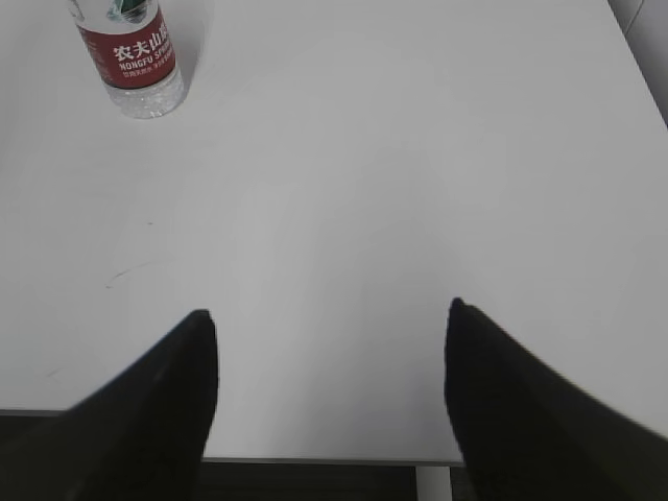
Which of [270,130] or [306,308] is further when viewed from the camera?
[270,130]

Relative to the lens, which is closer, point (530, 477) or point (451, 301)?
point (530, 477)

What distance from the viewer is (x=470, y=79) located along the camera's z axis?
0.484m

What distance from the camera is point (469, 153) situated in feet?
1.429

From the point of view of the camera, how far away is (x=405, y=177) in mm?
421

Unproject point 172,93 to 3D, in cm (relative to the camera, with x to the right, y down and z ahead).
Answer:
(-14.2, -12.0, 44.8)

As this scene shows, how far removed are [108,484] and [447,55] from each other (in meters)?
0.502

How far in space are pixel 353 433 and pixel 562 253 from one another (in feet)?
0.665

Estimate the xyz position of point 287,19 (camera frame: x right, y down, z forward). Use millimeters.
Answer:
(-50, -219, 532)

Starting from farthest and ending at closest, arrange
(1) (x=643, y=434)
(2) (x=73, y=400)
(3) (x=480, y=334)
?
(2) (x=73, y=400), (3) (x=480, y=334), (1) (x=643, y=434)

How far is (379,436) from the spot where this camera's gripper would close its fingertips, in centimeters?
21.8

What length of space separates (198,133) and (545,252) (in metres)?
0.300

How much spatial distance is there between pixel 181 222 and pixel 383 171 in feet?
0.549

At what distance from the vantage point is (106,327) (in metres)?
0.350

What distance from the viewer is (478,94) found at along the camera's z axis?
474 mm

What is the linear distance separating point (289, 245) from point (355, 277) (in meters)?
0.056

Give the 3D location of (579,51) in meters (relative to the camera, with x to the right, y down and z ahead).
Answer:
(0.238, -0.176, 0.506)

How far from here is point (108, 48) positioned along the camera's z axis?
386mm

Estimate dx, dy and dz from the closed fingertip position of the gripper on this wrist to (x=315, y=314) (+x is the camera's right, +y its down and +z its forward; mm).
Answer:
(-13, 32, 234)

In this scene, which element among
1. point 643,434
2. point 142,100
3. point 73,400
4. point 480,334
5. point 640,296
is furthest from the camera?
point 142,100

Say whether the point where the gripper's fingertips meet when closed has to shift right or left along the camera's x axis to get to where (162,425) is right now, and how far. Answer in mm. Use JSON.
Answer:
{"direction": "left", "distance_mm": 27}

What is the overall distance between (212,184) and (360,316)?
165 millimetres

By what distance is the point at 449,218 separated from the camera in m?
0.399

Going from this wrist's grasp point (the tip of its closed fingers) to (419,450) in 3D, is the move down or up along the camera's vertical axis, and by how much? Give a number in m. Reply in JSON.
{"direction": "down", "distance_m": 0.106}

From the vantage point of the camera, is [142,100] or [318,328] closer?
[318,328]

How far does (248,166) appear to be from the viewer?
42.6 centimetres

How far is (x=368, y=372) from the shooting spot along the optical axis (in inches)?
13.15
